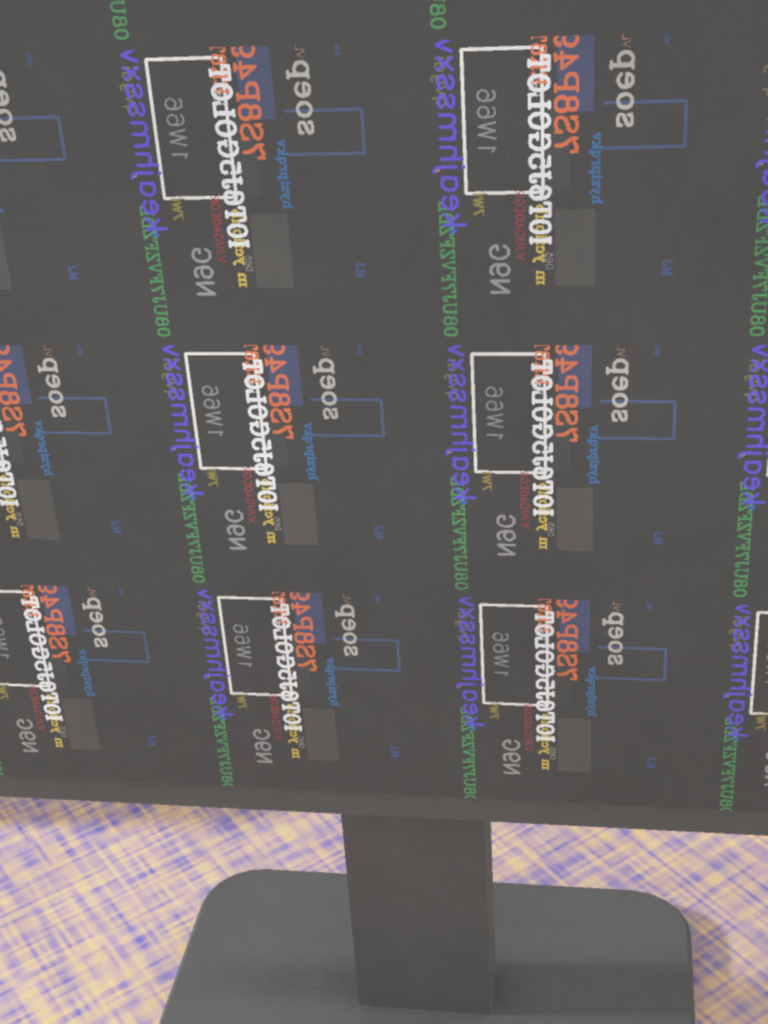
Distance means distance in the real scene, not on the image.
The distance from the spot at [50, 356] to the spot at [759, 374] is 22.3 cm.
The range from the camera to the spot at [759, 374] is 44.1 cm.
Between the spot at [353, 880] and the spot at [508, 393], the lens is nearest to the spot at [508, 393].
